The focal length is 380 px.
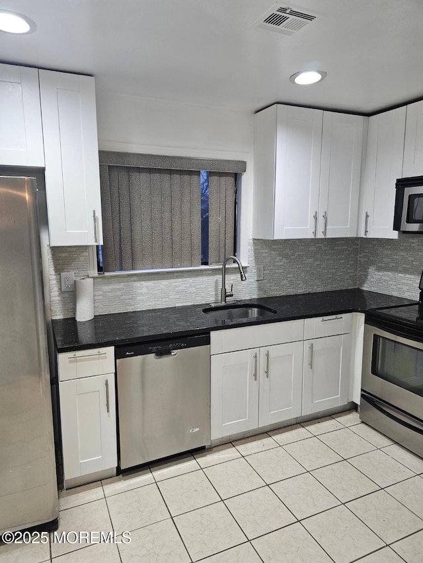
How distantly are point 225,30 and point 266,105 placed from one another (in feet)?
3.93

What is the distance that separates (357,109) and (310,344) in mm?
1893

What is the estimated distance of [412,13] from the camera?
5.23 feet

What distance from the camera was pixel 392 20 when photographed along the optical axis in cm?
165

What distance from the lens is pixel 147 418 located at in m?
2.32

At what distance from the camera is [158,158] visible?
9.07ft

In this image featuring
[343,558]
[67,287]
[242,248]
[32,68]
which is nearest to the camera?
[343,558]

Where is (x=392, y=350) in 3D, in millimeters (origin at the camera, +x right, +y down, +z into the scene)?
(1263, 483, 2670)

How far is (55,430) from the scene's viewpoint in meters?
2.52

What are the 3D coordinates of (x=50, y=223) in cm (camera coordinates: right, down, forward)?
(-96, -35, 229)

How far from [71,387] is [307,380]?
5.51 ft

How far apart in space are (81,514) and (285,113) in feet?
9.38

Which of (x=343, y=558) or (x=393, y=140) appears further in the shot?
(x=393, y=140)

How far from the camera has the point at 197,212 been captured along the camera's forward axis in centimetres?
300

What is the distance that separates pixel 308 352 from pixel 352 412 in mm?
744

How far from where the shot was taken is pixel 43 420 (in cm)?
186

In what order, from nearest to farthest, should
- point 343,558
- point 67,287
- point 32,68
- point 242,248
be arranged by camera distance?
point 343,558 → point 32,68 → point 67,287 → point 242,248

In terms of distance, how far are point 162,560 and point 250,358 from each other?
1238 millimetres

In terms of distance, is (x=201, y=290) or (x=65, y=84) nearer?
(x=65, y=84)

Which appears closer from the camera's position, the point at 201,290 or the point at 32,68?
the point at 32,68

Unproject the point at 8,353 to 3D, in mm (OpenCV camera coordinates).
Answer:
(-908, 323, 1719)

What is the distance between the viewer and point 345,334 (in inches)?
117

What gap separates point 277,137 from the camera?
9.21 ft
